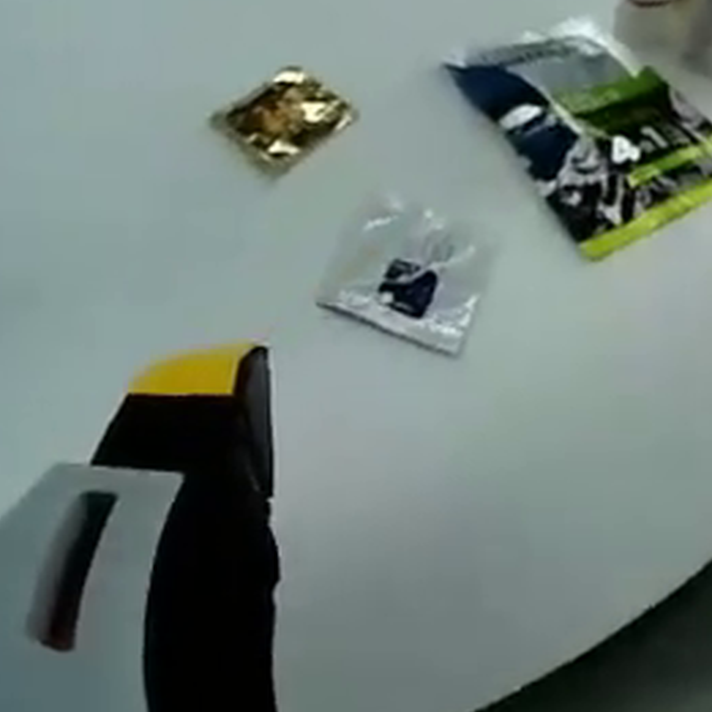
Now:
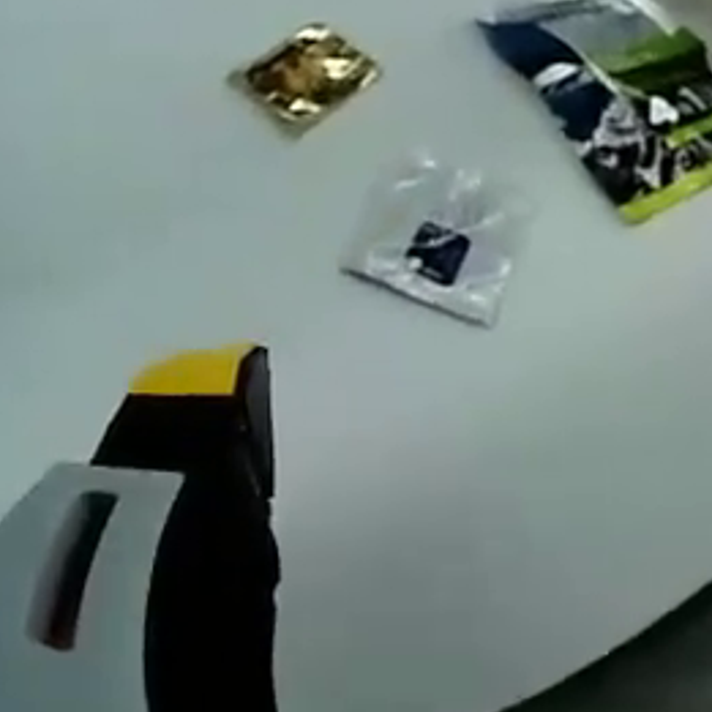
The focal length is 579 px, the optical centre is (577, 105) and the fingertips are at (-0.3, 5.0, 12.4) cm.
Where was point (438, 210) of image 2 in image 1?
[407, 248]
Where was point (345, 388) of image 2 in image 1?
[322, 414]
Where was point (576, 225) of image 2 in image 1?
[540, 261]
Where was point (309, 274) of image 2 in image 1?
[286, 307]
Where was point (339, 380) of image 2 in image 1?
[317, 406]
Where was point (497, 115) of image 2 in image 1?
[466, 156]
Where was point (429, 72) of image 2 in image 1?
[401, 114]
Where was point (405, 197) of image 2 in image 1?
[376, 236]
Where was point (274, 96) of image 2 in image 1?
[253, 138]
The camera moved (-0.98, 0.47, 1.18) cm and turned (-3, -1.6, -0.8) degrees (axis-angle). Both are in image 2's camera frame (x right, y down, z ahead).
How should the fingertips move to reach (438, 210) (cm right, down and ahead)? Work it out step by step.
Match in image 1: (407, 248)
Lens distortion: too large to triangulate
Depth by eye ≈ 22.8 cm
Right of the camera ≈ -5.7 cm
Down from the camera ≈ 4.3 cm
From the fingertips = (right, down, depth) - fingertips = (-5.7, 4.3, 22.8) - (-0.3, 5.0, 12.4) = (-5.4, -0.7, 10.4) cm
Would closing now pinch that exact spot? no
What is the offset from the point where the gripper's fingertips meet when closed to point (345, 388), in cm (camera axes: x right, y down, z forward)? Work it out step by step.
Match in image 1: (322, 414)
Lens distortion: too large to triangulate
Depth by eye ≈ 16.7 cm
Right of the camera ≈ -7.9 cm
Down from the camera ≈ 9.6 cm
From the fingertips = (right, down, depth) - fingertips = (-7.9, 9.6, 16.7) - (-0.3, 5.0, 12.4) = (-7.6, 4.6, 4.3) cm
Would closing now pinch that exact spot? no
